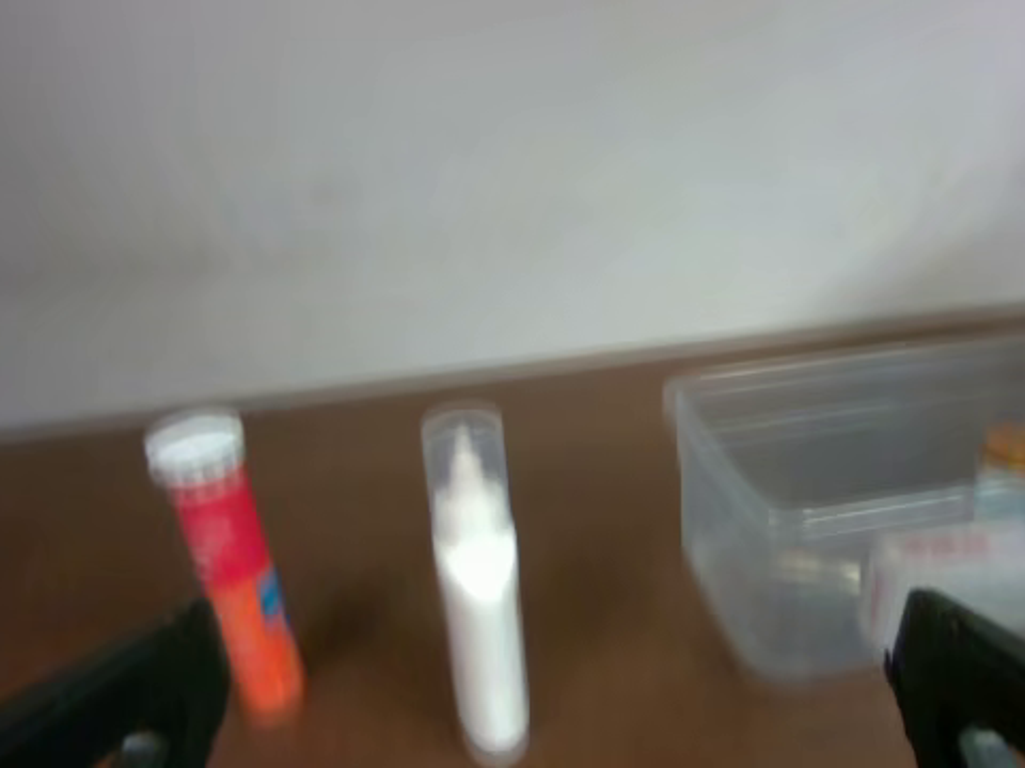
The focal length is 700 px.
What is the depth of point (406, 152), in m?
0.557
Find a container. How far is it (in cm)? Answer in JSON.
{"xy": [831, 440], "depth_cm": 40.1}
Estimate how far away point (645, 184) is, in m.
0.608
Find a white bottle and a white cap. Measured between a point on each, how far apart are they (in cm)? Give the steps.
White bottle: pixel (485, 615), depth ≈ 25.1 cm
White cap: pixel (195, 446), depth ≈ 26.0 cm
Offset in the image plane ≈ 12.6 cm
Depth offset = 26.0 − 25.1 = 0.9 cm
Total distance = √(offset in the image plane² + depth offset²) = √(12.6² + 0.9²) = 12.6 cm
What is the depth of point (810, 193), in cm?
64.4
